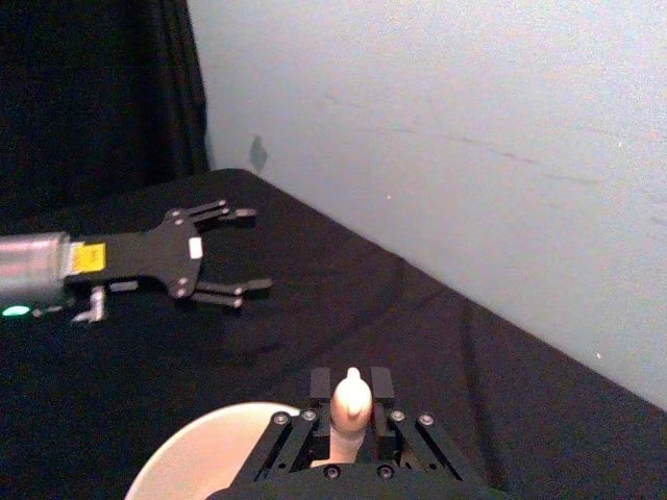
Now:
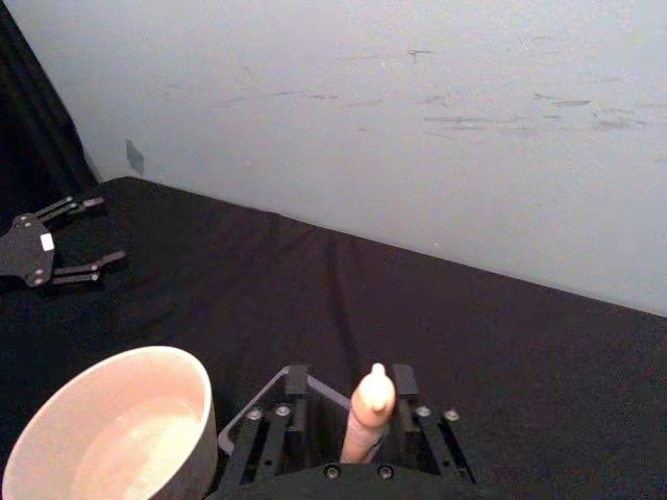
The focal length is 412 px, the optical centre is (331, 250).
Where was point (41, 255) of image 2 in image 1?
[187, 262]
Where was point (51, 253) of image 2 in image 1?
[198, 263]
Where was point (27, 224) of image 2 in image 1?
[178, 221]
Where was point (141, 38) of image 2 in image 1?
[313, 41]
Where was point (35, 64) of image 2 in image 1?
[190, 40]
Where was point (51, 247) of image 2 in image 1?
[199, 255]
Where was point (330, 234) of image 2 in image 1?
[465, 301]
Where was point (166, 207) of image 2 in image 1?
[281, 215]
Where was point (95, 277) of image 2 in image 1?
[237, 303]
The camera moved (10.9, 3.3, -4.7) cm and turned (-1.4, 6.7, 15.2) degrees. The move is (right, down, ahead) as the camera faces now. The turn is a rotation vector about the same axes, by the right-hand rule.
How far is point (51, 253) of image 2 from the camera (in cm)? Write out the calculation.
Match in image 1: (198, 263)
Lens distortion: small
Without the rotation = (198, 263) rotated by (1.4, -6.7, -15.2) degrees = (151, 296)
Disparity in x = 151 − 51 = 100 px
Pixels from centre = 151 − 331 = -180 px
Depth = (focal length × move right − pixels from centre × move ahead) / disparity = (412 × 10.9 − (-180) × (-4.7)) / 100 = (4490.8 − 846) / 100 = 3644.8 / 100 = 36.4 cm
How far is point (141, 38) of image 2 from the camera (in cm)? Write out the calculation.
Match in image 1: (313, 41)
Lens distortion: small
Without the rotation = (313, 41) rotated by (1.4, -6.7, -15.2) degrees = (207, 43)
Disparity in x = 207 − 141 = 66 px
Pixels from centre = 207 − 331 = -124 px
Depth = (focal length × move right − pixels from centre × move ahead) / disparity = (412 × 10.9 − (-124) × (-4.7)) / 66 = (4490.8 − 582.8) / 66 = 3908 / 66 = 59.2 cm
